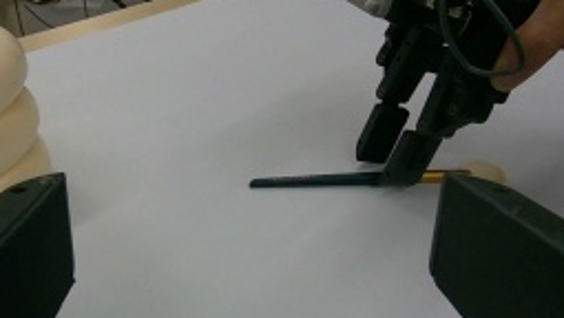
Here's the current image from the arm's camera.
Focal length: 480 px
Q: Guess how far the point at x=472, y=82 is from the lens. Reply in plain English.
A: The distance between the lens and the point at x=472, y=82 is 255 millimeters.
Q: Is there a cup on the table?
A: No, there is no cup in view.
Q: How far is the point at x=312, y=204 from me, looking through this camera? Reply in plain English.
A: From the viewpoint of this photo, the point at x=312, y=204 is 298 millimeters away.
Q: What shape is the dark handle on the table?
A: Long, thin and straight.
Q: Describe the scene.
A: A black robotic gripper reaches down to a slim, dark-handled item that looks like a brush, lying on a plain pale surface. Two dark gripper fingers frame the lower corners of the view. A cream-coloured, rounded, stacked form is partly visible at the left edge.
